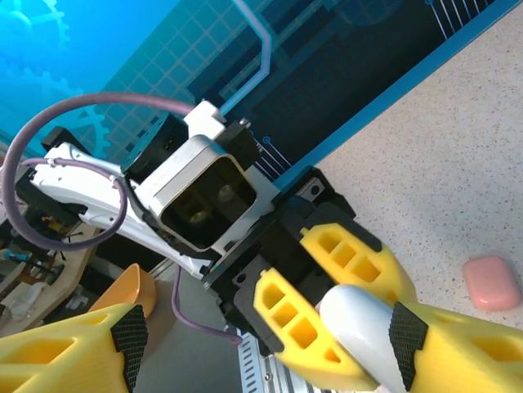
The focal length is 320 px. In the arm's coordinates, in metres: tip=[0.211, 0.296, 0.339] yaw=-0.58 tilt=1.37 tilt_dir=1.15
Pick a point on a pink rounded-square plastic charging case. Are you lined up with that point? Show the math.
Pink rounded-square plastic charging case: at (494, 291)
Where the gripper would land, going straight down: (352, 372)
Gap right in the image ~ 0.060 m
Gap up in the image ~ 0.140 m
Image right, in the arm's axes = (cos(yaw), sin(yaw)) = (cos(-0.58), sin(-0.58)) = (0.836, -0.548)
Image up, in the arm's axes = (-sin(yaw), cos(yaw)) = (0.548, 0.836)
Move = gap right * image right + gap up * image up = 0.060 * (0.836, -0.548) + 0.140 * (0.548, 0.836) = (0.127, 0.084) m
Target = tip + move = (0.211, 0.296) + (0.127, 0.084) = (0.338, 0.380) m
Distance to move = sqrt(0.127**2 + 0.084**2) = 0.152 m
Lined up (within 0.02 m)? 0.152 >= 0.02, so no
